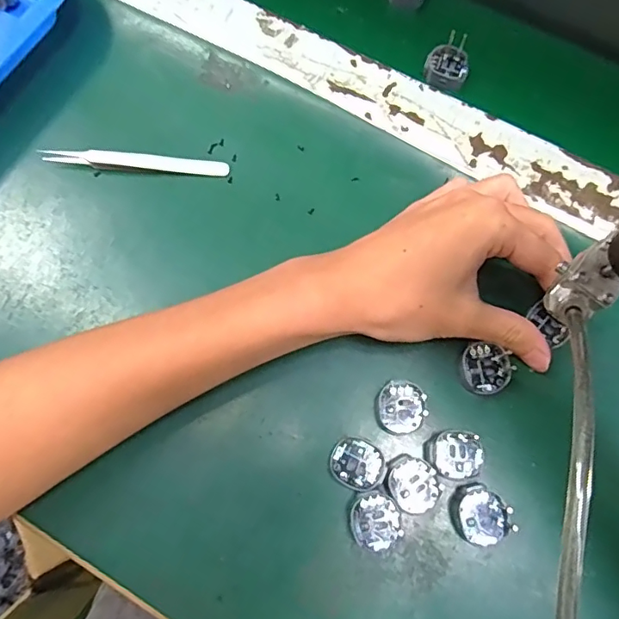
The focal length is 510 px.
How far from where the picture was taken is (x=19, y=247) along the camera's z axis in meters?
0.310

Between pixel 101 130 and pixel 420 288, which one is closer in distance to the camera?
pixel 420 288

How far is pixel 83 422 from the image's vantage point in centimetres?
22.9

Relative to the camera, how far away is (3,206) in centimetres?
32.0

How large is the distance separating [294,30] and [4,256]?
0.777 ft

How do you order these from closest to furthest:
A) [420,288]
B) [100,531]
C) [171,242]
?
[420,288], [100,531], [171,242]

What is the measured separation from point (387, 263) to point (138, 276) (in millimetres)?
152

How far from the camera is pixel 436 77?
0.345m

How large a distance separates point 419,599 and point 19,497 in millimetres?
198

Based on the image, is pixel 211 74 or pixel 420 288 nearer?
pixel 420 288

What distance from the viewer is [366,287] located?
0.244m

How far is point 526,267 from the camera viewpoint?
254mm

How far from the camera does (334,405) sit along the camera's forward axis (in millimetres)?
282

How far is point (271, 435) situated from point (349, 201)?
5.73 inches

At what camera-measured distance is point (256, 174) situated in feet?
1.046

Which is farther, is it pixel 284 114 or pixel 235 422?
pixel 284 114

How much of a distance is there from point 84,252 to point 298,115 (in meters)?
0.155

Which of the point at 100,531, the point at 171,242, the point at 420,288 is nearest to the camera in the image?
the point at 420,288

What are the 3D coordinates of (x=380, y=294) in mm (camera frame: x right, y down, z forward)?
(34, -7, 244)

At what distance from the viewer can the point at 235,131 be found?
327 mm

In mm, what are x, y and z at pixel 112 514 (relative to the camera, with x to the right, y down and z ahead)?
(-101, 105, 270)

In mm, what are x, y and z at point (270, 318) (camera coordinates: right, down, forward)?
(-18, 4, 239)

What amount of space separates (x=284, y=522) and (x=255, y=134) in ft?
0.748
